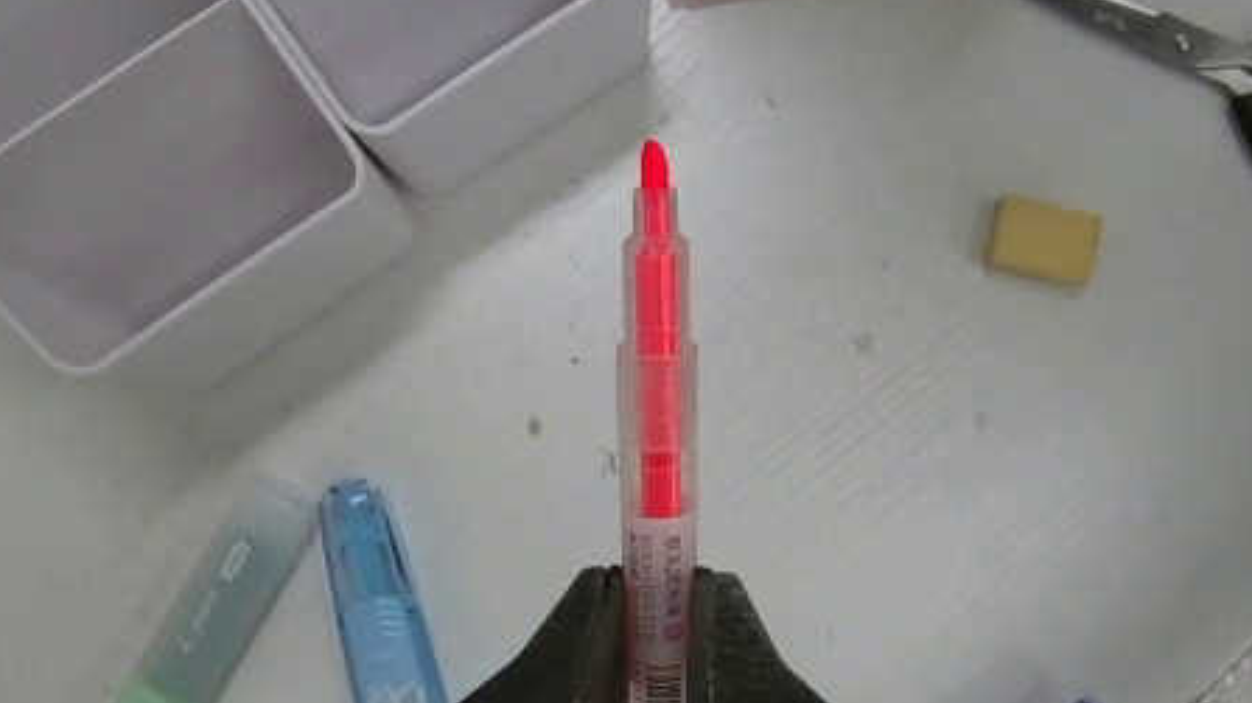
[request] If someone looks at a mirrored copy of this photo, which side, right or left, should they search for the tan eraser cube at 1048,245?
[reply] left
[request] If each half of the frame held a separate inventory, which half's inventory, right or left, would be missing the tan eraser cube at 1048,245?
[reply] left
